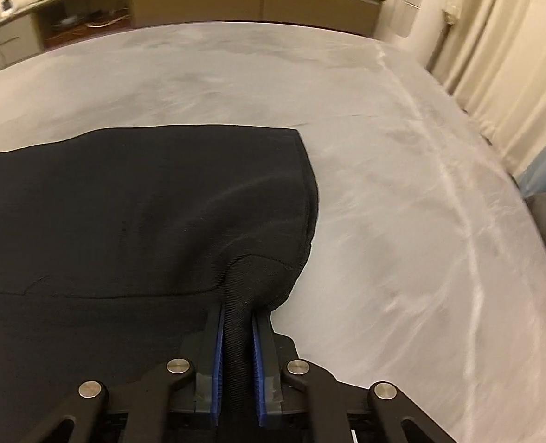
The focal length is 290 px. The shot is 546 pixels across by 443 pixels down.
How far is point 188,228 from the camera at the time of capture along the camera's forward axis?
0.149m

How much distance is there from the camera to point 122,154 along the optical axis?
177mm

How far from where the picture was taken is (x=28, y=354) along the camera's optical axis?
102mm

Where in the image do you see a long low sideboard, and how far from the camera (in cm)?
(199,3), 111.0 cm

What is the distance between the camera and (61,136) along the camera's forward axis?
19.1 centimetres

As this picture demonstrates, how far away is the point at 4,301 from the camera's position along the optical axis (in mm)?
113

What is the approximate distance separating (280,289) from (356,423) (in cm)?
7.9

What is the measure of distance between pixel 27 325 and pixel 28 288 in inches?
0.94

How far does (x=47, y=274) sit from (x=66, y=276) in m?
0.015

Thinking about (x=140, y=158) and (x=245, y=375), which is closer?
(x=245, y=375)

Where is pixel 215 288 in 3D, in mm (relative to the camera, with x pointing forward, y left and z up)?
(136, 28, -33)

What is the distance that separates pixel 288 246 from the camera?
0.478 ft

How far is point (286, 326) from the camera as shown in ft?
0.466

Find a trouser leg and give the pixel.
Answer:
(125, 212)

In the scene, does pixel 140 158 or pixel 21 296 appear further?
pixel 140 158

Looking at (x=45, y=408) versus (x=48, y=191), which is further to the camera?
(x=48, y=191)

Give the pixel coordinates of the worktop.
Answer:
(400, 184)

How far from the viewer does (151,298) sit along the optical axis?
0.131 m

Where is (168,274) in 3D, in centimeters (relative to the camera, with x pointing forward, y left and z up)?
(13.7, 5.3, -2.7)

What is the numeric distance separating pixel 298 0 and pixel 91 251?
168.5cm
